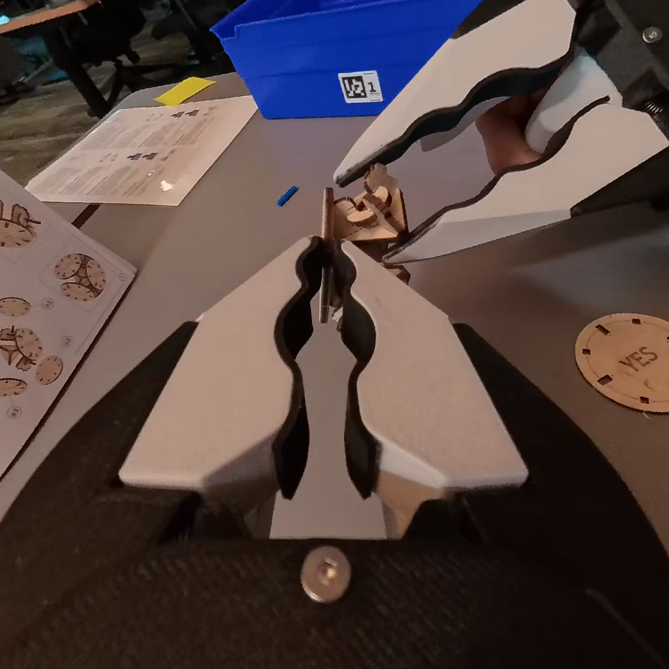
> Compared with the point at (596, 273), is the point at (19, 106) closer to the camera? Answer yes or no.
No
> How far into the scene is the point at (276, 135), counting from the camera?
433 millimetres
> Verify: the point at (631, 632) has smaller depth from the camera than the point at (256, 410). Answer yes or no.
Yes
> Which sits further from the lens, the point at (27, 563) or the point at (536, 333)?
The point at (536, 333)
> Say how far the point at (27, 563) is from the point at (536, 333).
225 millimetres
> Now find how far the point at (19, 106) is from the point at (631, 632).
4854 millimetres
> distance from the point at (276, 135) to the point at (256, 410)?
427 millimetres
